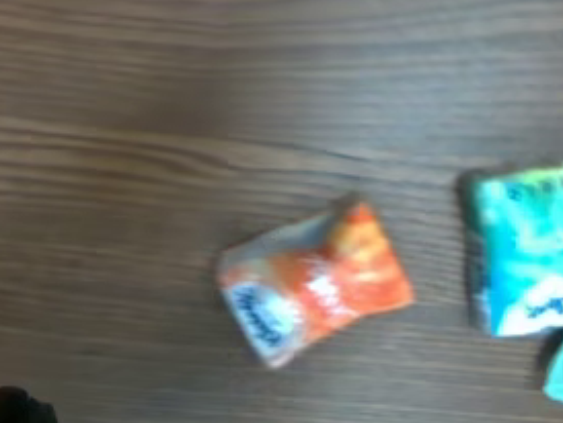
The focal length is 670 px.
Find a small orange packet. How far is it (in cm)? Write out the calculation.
Pixel: (311, 276)
Edges: (237, 316), (389, 242)
Span in the image = sqrt((389 - 237)**2 + (316 - 242)**2) = 169 px
Actual span ~ 7.2 cm
Depth = focal length * actual span / span in the image = 670 * 7.2 / 169 = 28.5 cm
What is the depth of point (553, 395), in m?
0.32
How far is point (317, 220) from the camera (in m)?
0.31
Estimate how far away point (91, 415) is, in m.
0.31
